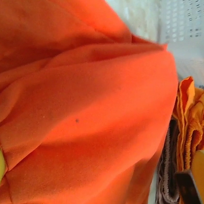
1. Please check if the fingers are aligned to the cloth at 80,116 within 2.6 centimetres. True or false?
true
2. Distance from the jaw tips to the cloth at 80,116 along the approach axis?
It's 1.2 inches.
